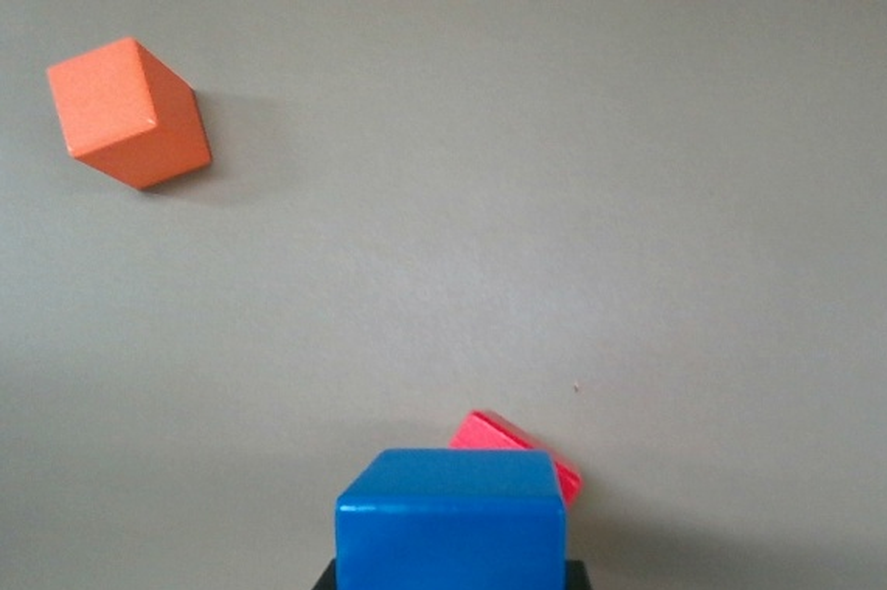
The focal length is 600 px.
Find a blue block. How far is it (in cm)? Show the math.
Position in the image: (451, 536)
Edge pixels: (337, 579), (564, 579)
Size in the image = 564 − 337 = 227 px
True size ≈ 4.9 cm
Depth = focal length × true size ÷ size in the image = 600 × 4.9 ÷ 227 = 13.0 cm
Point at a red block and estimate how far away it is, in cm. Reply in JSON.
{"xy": [485, 430], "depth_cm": 26.4}
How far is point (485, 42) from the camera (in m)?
0.33
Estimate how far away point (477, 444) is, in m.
0.26
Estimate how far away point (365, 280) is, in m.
0.33
